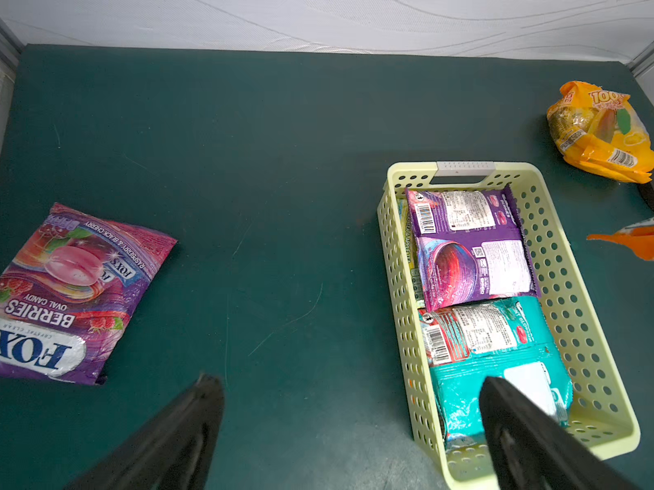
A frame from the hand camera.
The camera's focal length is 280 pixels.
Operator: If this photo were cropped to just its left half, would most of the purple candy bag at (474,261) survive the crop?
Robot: No
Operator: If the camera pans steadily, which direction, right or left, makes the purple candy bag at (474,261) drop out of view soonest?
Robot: Left
